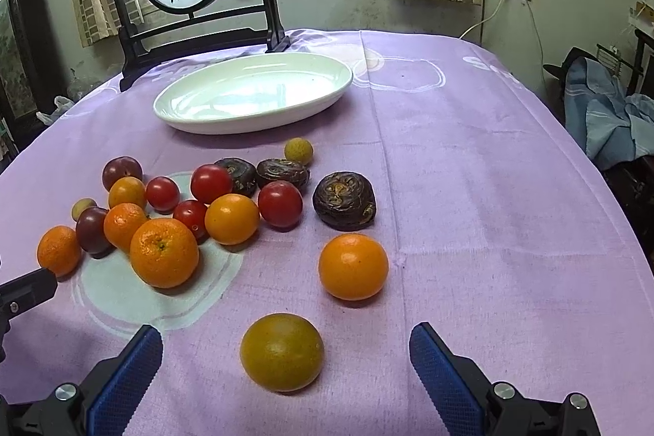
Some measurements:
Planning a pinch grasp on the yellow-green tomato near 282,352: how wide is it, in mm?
Looks like 39 mm.
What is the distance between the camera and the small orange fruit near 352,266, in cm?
Around 16 cm.
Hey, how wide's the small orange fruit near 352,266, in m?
I'd estimate 0.04 m.
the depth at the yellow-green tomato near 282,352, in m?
Estimated at 0.13 m.
